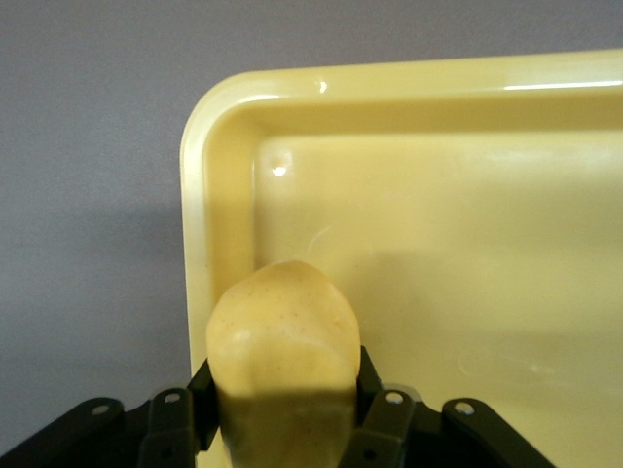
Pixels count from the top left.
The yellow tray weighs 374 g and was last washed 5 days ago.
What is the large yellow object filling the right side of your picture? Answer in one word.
Tray

Along the viewing direction, how far away is the potato at (282, 366)? Report lengths in mm.
Around 124 mm.

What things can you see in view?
A yellow tray, a potato-like object, black gripper fingers, a grey surface

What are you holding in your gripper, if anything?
A smooth, yellowish potato-like object

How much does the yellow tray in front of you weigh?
The yellow tray weighs 374 g.

